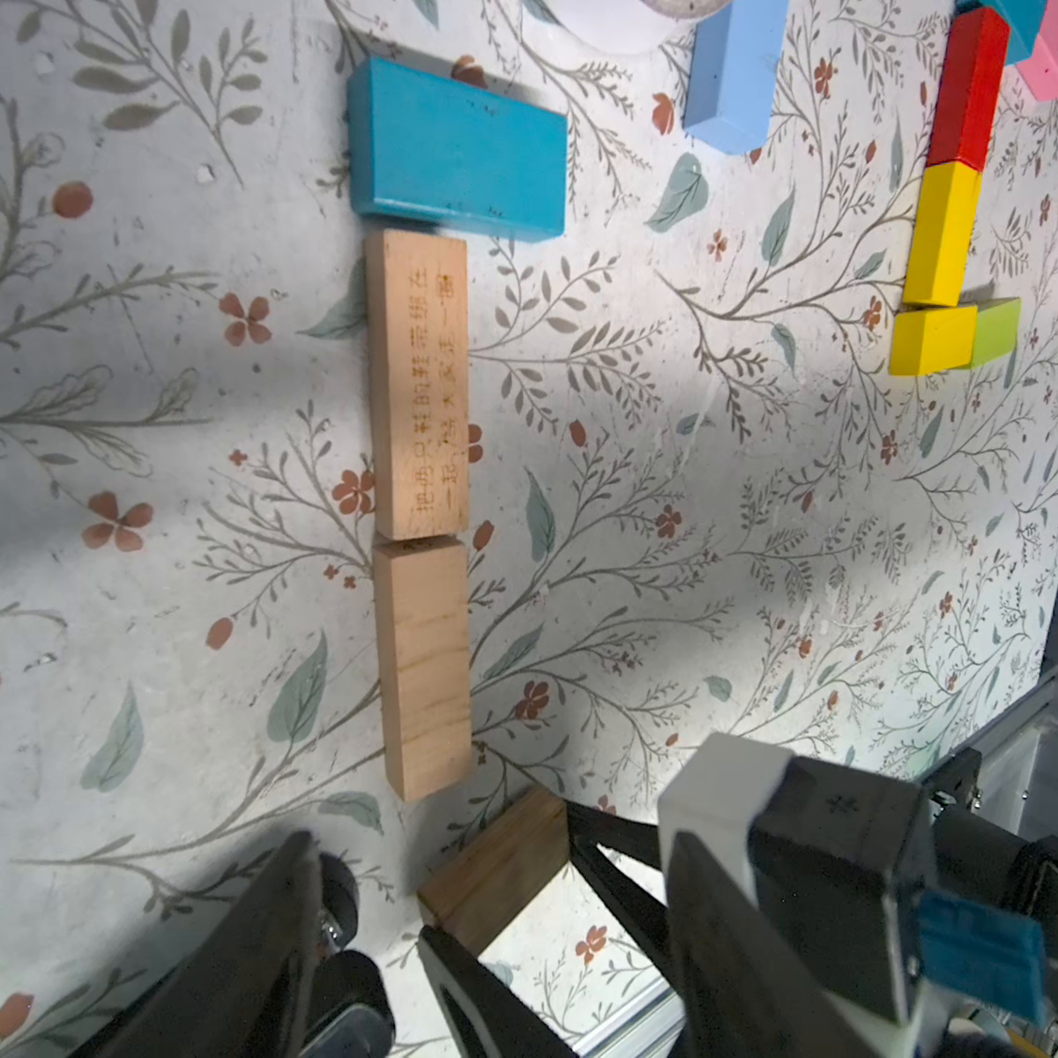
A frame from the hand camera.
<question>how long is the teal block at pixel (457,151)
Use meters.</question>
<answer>0.060 m.</answer>
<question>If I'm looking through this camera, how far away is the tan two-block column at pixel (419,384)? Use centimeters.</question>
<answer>15.7 cm.</answer>
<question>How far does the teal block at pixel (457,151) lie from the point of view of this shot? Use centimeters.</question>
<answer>14.8 cm.</answer>
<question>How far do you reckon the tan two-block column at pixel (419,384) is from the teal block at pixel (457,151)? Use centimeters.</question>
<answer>5.5 cm.</answer>
